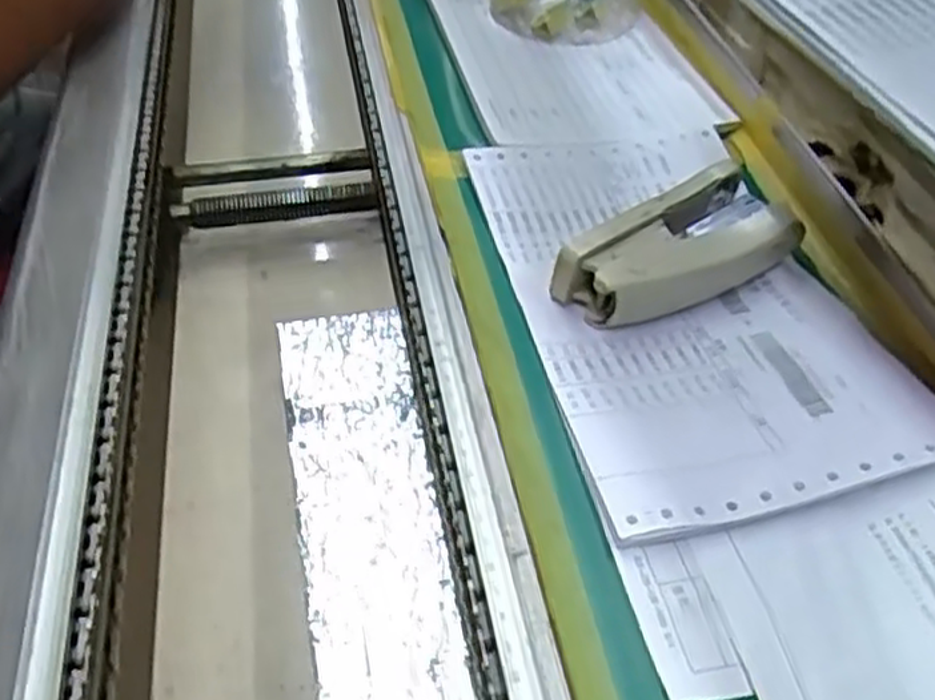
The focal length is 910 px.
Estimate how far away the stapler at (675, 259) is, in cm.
39.6
